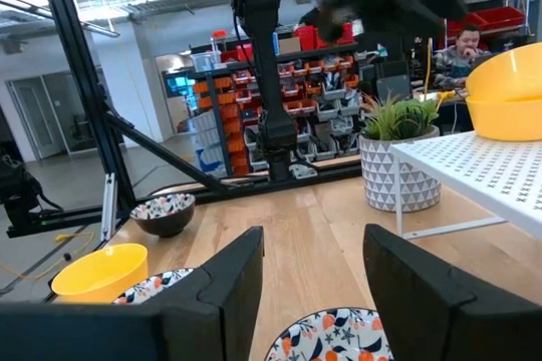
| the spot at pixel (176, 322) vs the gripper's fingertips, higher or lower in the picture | lower |
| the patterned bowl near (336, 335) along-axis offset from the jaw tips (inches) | 4.3 |
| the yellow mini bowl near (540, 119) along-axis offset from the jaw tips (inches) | 9.6 |
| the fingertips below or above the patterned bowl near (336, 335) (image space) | above |
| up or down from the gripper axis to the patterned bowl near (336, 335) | down |
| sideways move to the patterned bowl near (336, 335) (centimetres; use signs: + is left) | -3.5 |
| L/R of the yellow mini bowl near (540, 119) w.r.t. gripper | right |
